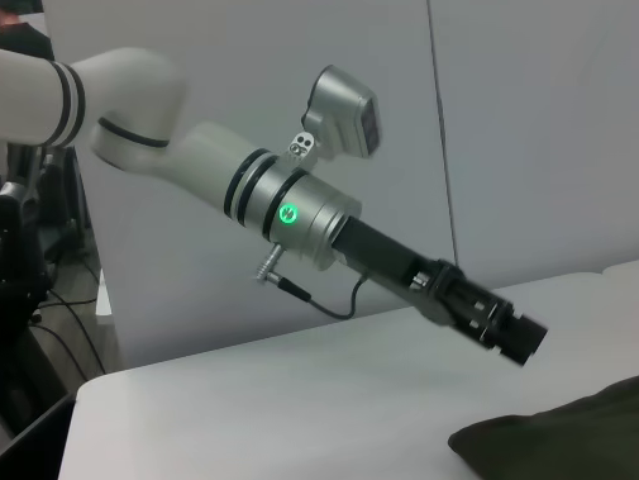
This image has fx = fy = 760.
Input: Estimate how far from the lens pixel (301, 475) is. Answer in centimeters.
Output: 56.6 cm
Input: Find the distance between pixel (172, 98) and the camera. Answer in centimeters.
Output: 55.4 cm
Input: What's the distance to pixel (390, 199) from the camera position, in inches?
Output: 34.0 in
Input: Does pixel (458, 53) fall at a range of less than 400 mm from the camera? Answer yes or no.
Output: No
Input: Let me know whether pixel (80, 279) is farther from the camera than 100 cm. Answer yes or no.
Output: Yes
